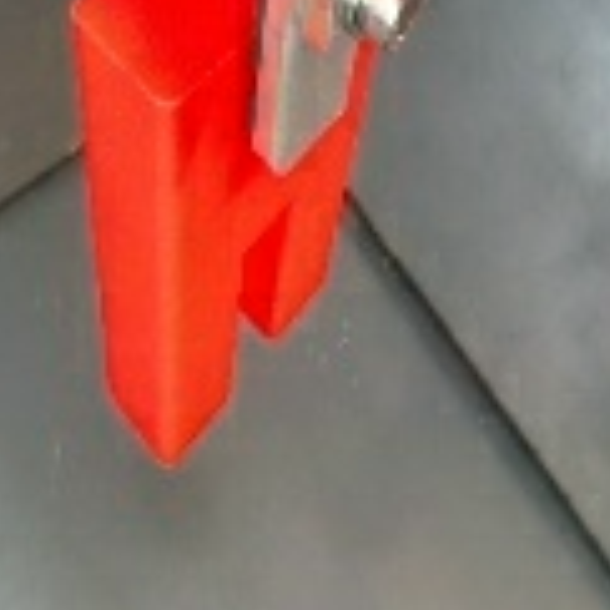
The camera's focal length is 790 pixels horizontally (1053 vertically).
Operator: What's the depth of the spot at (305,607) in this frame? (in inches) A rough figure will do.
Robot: 13 inches
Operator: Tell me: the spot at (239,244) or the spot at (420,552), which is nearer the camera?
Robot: The spot at (239,244)
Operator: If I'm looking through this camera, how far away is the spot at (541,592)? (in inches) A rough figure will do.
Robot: 15 inches
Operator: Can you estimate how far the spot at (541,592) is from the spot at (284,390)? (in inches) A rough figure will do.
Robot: 5 inches
